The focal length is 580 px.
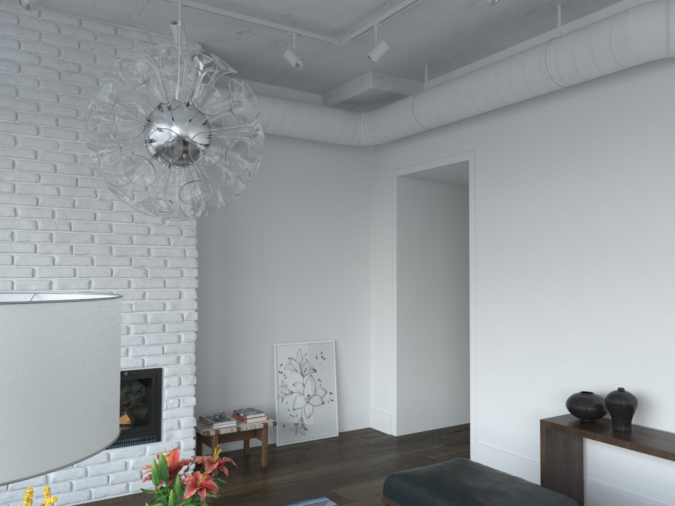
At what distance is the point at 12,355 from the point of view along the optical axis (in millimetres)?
657

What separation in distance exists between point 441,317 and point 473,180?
1.65m

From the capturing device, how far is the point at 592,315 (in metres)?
3.78

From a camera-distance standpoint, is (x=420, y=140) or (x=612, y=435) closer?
(x=612, y=435)

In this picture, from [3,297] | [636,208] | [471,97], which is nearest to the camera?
[3,297]

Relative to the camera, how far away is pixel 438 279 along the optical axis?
19.0 feet

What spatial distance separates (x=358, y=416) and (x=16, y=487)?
119 inches

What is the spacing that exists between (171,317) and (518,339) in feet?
8.24

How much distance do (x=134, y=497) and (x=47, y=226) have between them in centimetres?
189

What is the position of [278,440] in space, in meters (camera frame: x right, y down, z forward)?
(-0.52, 1.64, 5.12)

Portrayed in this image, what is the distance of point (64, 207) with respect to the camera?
3816 millimetres

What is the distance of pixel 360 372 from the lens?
5.74m

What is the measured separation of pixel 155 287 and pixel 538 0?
315 cm

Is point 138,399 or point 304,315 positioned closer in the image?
point 138,399

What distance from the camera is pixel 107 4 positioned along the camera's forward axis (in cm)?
373

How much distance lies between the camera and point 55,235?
377 centimetres

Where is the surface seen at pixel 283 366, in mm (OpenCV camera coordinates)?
(-481, 1019, 5239)

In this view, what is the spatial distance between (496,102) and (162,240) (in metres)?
2.53

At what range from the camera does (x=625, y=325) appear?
359cm

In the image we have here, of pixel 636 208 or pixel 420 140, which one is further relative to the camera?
pixel 420 140

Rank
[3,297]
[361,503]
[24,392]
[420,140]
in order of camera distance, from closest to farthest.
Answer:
[24,392] < [3,297] < [361,503] < [420,140]

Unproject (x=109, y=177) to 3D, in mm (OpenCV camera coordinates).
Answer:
(-742, -246, 1905)

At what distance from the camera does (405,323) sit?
5.55 m
